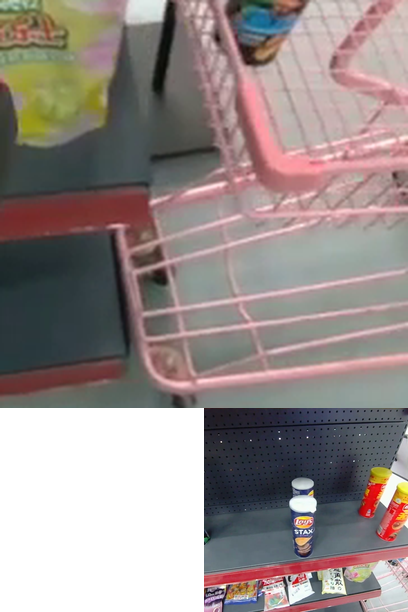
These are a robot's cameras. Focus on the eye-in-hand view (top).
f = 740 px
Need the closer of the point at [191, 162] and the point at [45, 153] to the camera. The point at [45, 153].
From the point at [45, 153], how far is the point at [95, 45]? Around 134 millimeters.
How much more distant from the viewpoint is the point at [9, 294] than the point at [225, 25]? Around 496 millimeters.
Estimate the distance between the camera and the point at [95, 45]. Around 611 millimeters.
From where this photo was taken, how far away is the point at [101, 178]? Around 698 millimeters.
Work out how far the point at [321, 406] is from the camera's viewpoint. Around 1163 millimeters.
